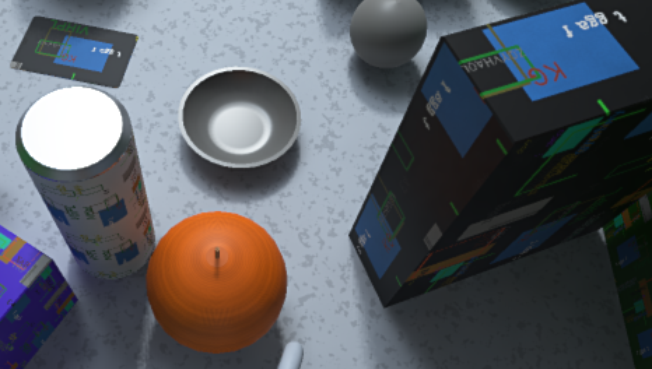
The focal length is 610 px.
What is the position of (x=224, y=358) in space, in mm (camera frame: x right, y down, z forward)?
(-61, 105, 360)

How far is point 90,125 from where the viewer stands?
0.269 m

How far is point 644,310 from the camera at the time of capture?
15.60 inches

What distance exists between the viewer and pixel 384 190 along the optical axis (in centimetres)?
33.9

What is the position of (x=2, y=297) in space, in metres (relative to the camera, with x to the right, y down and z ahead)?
(-0.162, 0.057, 0.288)

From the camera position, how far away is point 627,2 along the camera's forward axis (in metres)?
0.272

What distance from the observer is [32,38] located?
45.1cm

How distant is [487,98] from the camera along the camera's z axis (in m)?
0.235

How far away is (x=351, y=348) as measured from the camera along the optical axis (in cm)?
37.6

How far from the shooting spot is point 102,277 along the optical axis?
363 mm

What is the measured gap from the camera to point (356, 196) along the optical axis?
0.429m
